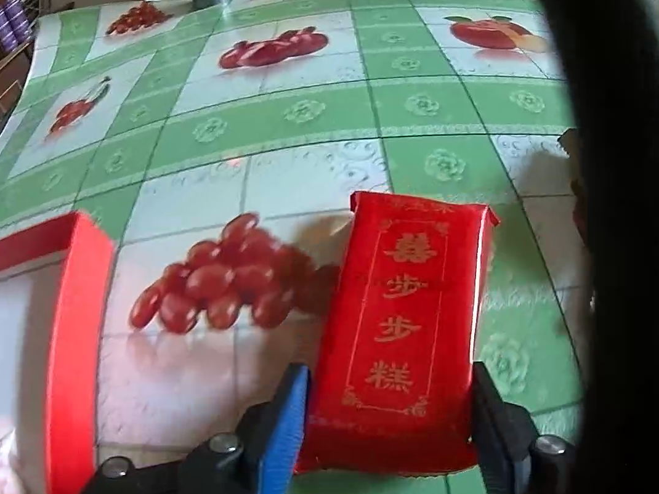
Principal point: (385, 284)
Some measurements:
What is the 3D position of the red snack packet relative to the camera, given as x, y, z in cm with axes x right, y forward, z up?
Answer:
(0.8, 11.5, -1.5)
